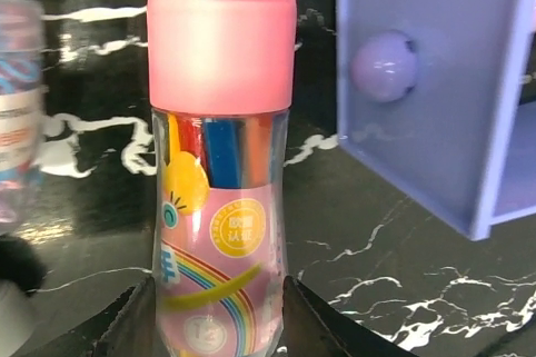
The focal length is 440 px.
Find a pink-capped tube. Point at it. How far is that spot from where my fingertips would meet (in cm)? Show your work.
Where the fingertips would meet: at (218, 288), depth: about 14.9 cm
Pink-capped tube: at (220, 48), depth: about 10.7 cm
Ahead = object depth - fingertip depth = 10.7 - 14.9 = -4.2 cm
Right of the fingertips: about 0.1 cm
Down from the fingertips: about -6.4 cm
Straight-line distance = sqrt(ahead^2 + right^2 + down^2) = sqrt((-4.2)^2 + 0.1^2 + (-6.4)^2) = 7.7 cm
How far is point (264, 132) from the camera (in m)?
0.119
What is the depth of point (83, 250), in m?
0.169
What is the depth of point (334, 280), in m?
0.206
